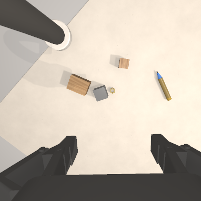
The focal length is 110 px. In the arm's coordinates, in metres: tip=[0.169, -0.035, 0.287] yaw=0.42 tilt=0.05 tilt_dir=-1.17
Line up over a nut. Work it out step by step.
Nut: at (113, 89)
Where the gripper would land: (112, 89)
Gap right in the picture: about 0.004 m
Gap up in the picture: about 0.000 m
Picture right, in the arm's axes = (cos(yaw), sin(yaw)) = (cos(0.42), sin(0.42)) = (0.913, 0.408)
Picture up, in the arm's axes = (-sin(yaw), cos(yaw)) = (-0.408, 0.913)
Move = gap right * picture right + gap up * picture up = 0.004 * (0.913, 0.408) + 0.000 * (-0.408, 0.913) = (0.004, 0.002) m
Goal = tip + move = (0.169, -0.035) + (0.004, 0.002) = (0.173, -0.033) m
Distance to move = sqrt(0.004^2 + 0.002^2) = 0.004 m
Lined up before the move (within 0.02 m)? 0.004 < 0.02, so yes
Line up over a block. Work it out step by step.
Block: at (100, 93)
Where the gripper would land: (112, 89)
Gap right in the picture: about -0.041 m
Gap up in the picture: about -0.006 m
Picture right, in the arm's axes = (cos(yaw), sin(yaw)) = (cos(0.42), sin(0.42)) = (0.913, 0.408)
Picture up, in the arm's axes = (-sin(yaw), cos(yaw)) = (-0.408, 0.913)
Move = gap right * picture right + gap up * picture up = -0.041 * (0.913, 0.408) + (-0.006) * (-0.408, 0.913) = (-0.035, -0.022) m
Goal = tip + move = (0.169, -0.035) + (-0.035, -0.022) = (0.134, -0.057) m
Distance to move = sqrt((-0.035)^2 + (-0.022)^2) = 0.041 m
Lined up before the move (within 0.02 m)? 0.041 >= 0.02, so no
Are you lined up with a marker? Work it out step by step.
Marker: at (163, 87)
Where the gripper would land: (112, 89)
Gap right in the picture: about 0.185 m
Gap up in the picture: about 0.006 m
Picture right, in the arm's axes = (cos(yaw), sin(yaw)) = (cos(0.42), sin(0.42)) = (0.913, 0.408)
Picture up, in the arm's axes = (-sin(yaw), cos(yaw)) = (-0.408, 0.913)
Move = gap right * picture right + gap up * picture up = 0.185 * (0.913, 0.408) + 0.006 * (-0.408, 0.913) = (0.166, 0.081) m
Goal = tip + move = (0.169, -0.035) + (0.166, 0.081) = (0.335, 0.046) m
Distance to move = sqrt(0.166^2 + 0.081^2) = 0.185 m
Lined up (within 0.02 m)? 0.185 >= 0.02, so no
